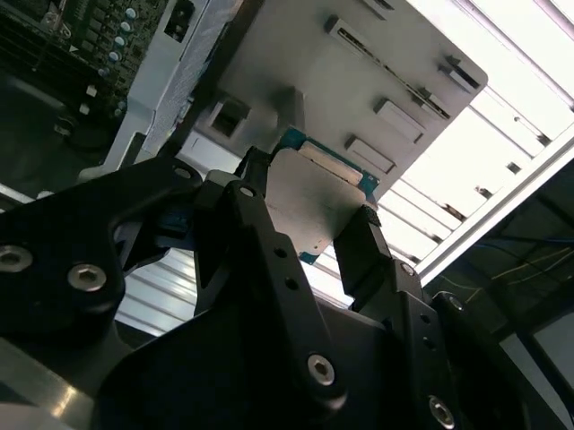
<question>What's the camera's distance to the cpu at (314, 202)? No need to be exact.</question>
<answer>About 15 centimeters.</answer>
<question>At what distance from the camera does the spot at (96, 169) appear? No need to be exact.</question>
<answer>Somewhere near 24 centimeters.</answer>
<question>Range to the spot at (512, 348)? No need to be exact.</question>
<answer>I'd say 164 centimeters.</answer>
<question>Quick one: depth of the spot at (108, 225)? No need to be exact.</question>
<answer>About 8 centimeters from the camera.</answer>
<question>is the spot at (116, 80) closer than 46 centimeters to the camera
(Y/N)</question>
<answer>Y.</answer>
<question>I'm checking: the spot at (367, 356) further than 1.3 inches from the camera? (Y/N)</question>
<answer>Y.</answer>
